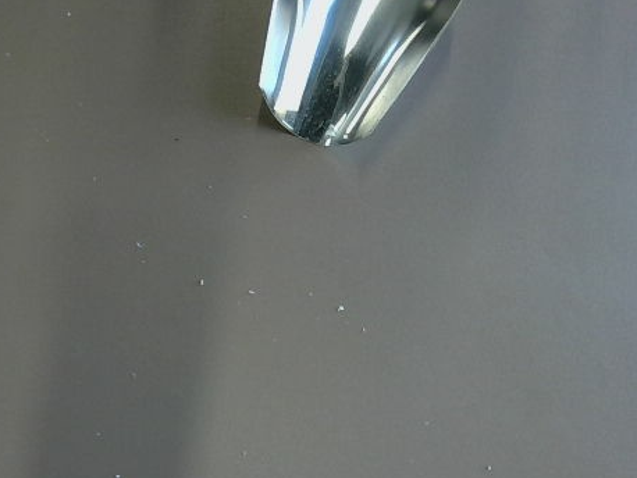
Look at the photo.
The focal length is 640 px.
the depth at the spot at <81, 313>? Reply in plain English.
Looking through the camera, the spot at <81, 313> is about 359 millimeters away.
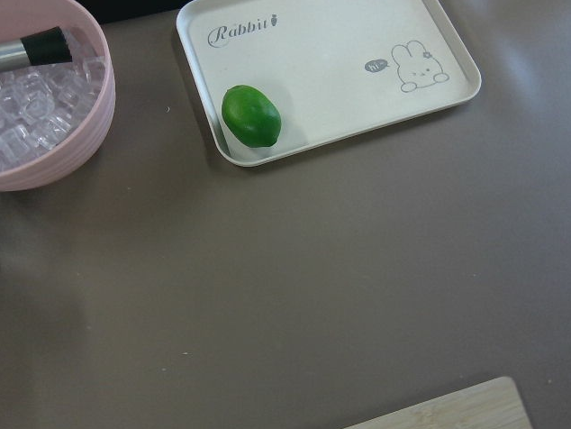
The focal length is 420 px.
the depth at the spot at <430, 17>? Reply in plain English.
Looking through the camera, the spot at <430, 17> is about 507 millimeters away.
